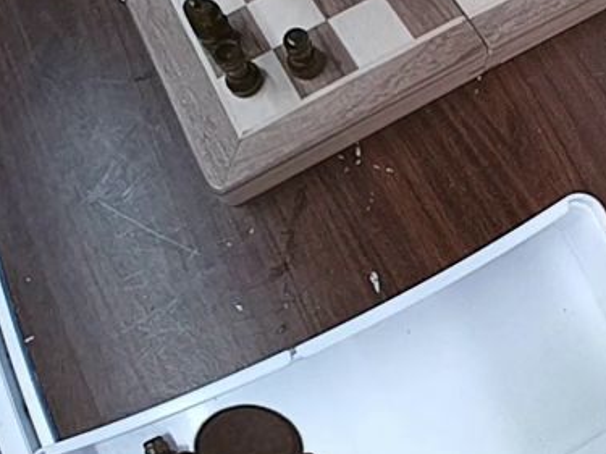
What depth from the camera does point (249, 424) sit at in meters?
0.08

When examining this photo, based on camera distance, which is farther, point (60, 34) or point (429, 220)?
point (60, 34)

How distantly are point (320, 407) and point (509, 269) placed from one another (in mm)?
104

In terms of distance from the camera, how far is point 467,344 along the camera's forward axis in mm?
234

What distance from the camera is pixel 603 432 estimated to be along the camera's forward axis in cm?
21.5

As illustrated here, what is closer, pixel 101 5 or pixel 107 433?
pixel 107 433

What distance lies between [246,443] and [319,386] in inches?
6.54

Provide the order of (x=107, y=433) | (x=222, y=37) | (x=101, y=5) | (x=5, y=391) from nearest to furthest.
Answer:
(x=107, y=433) → (x=222, y=37) → (x=5, y=391) → (x=101, y=5)

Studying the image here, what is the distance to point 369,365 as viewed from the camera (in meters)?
0.24

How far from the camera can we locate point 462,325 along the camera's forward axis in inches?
9.27

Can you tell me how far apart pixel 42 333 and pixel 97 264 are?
51 mm

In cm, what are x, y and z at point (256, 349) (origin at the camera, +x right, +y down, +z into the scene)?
(-2.1, 5.7, 25.0)

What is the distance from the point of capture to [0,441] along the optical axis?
0.26 m

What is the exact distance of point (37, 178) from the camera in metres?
0.28

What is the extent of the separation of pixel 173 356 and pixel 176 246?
5.4 cm

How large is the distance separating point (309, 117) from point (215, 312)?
0.10m

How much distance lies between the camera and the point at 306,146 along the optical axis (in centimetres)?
23.9

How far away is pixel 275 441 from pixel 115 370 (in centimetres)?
20.3

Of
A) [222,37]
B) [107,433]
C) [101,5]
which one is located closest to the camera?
[107,433]

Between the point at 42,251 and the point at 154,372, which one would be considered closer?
the point at 154,372

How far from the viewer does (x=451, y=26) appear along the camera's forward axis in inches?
9.33

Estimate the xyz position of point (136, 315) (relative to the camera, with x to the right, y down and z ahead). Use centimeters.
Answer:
(-8.2, 4.5, 26.1)

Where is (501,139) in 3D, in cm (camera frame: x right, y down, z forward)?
(9.6, -4.0, 25.1)
